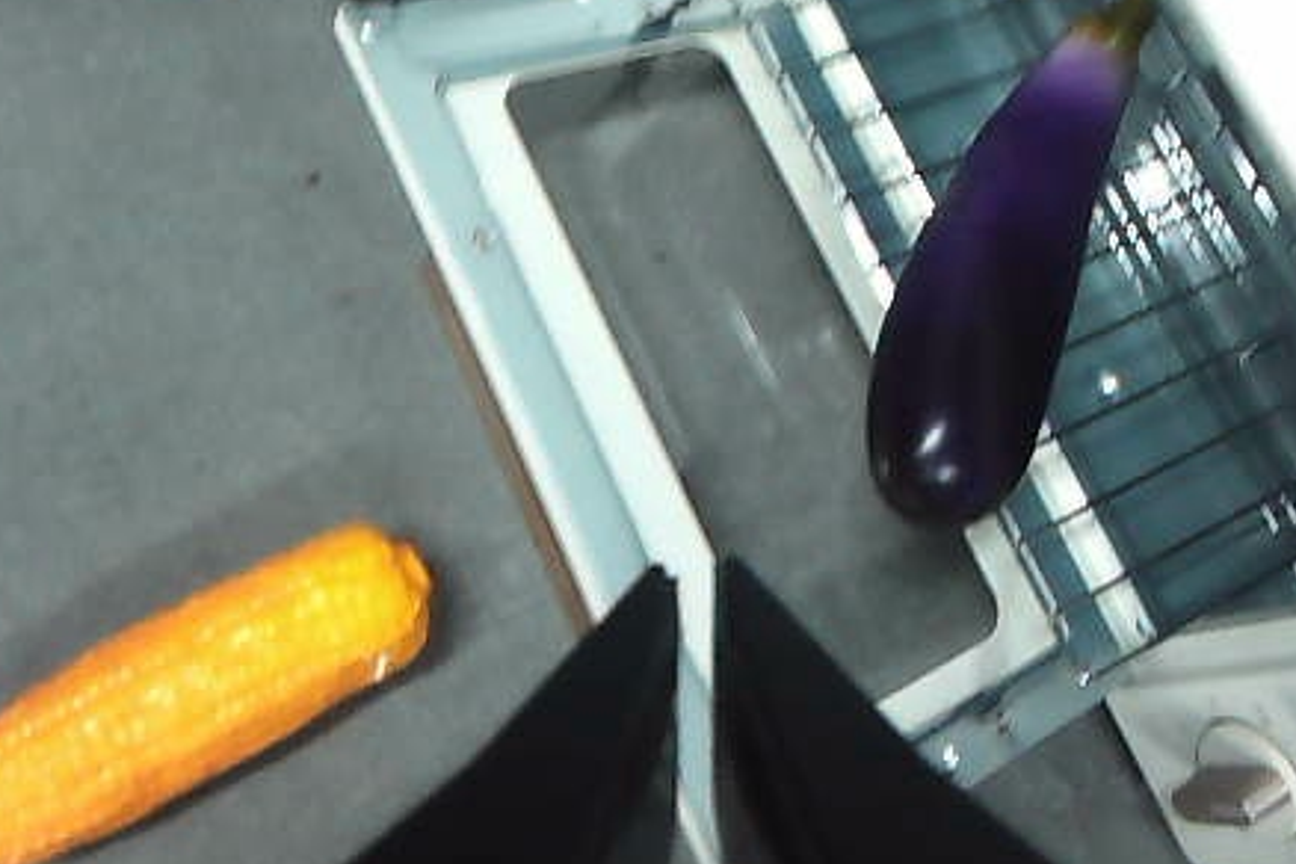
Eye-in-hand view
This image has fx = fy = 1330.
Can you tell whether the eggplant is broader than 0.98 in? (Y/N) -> Y
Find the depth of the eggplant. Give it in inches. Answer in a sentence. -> The depth of the eggplant is 15.0 in.
